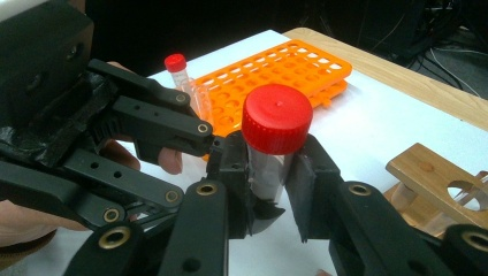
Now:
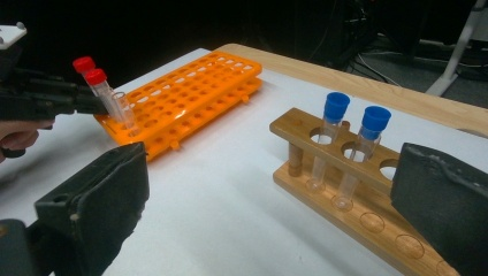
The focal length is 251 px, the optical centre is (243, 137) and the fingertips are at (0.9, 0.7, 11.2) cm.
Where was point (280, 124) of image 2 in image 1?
[402, 165]
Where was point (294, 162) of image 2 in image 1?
[400, 204]
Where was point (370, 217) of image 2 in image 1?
out of view
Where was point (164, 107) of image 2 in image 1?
[239, 102]
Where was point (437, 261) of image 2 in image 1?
out of view
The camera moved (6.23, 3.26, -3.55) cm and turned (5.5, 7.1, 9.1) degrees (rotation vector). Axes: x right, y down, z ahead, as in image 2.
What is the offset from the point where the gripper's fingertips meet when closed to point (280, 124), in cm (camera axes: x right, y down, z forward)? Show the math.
In image 1: (402, 165)
Lens distortion: small
With the camera's turn undone = (402, 165) rotated by (-5.5, -7.1, -9.1) degrees = (367, 165)
Parallax in x = 367 − 280 = 87 px
Pixels from centre = 367 − 243 = 124 px
Depth = (focal length × move right − pixels from centre × move ahead) / parallax = (251 × 6.23 − 124 × (-3.55)) / 87 = (1563.73 − (-440.2)) / 87 = 2003.93 / 87 = 23.0 cm
Right of the camera = (x − centre x) × depth / focal length = (280 − 243) × 23.0 / 251 = 3.4 cm
Down from the camera = (y − centre y) × depth / focal length = (124 − 137) × 23.0 / 251 = -1.2 cm
From the fingertips = (right, down, depth) − fingertips = (3.4, -1.2, 23.0) − (0.9, 0.7, 11.2) = (2.5, -1.9, 11.8) cm
If I closed now, would that point be between the fingertips? no
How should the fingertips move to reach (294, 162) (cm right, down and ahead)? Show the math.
In image 1: (400, 204)
Lens distortion: small
With the camera's turn undone = (400, 204) rotated by (-5.5, -7.1, -9.1) degrees = (373, 202)
Parallax in x = 373 − 294 = 79 px
Pixels from centre = 373 − 243 = 130 px
Depth = (focal length × move right − pixels from centre × move ahead) / parallax = (251 × 6.23 − 130 × (-3.55)) / 79 = (1563.73 − (-461.5)) / 79 = 2025.23 / 79 = 25.6 cm
Right of the camera = (x − centre x) × depth / focal length = (294 − 243) × 25.6 / 251 = 5.2 cm
Down from the camera = (y − centre y) × depth / focal length = (162 − 137) × 25.6 / 251 = 2.5 cm
From the fingertips = (right, down, depth) − fingertips = (5.2, 2.5, 25.6) − (0.9, 0.7, 11.2) = (4.3, 1.8, 14.4) cm
If I closed now, would that point be between the fingertips? no
